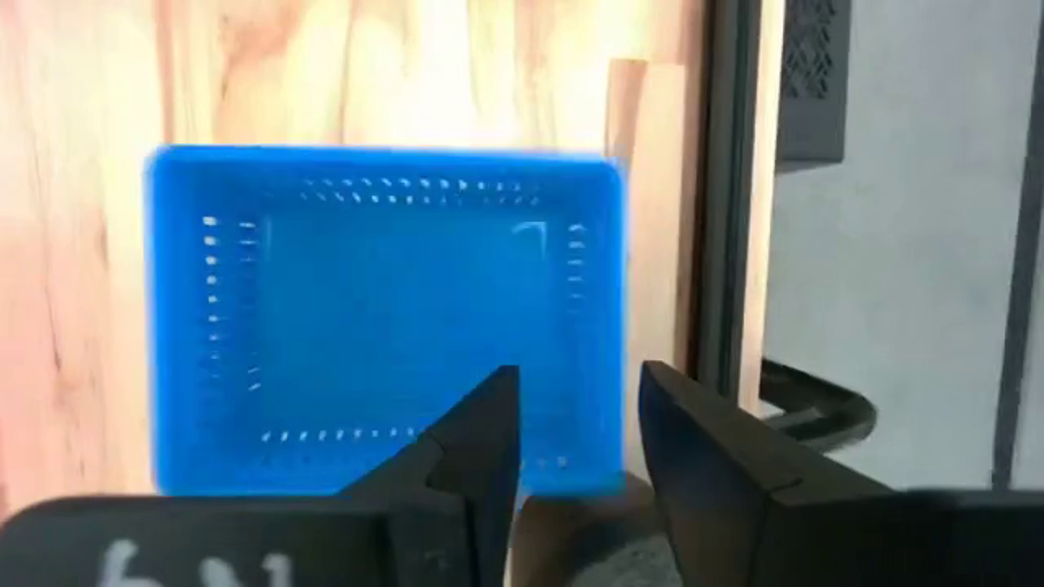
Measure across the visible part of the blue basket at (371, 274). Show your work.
Real size ~ 16.5 cm
Opposite edges: (152, 321), (622, 321)
Size in the image = 622 - 152 = 470 px
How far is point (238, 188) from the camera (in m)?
0.200
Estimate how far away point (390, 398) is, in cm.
25.3
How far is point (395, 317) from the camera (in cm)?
25.0
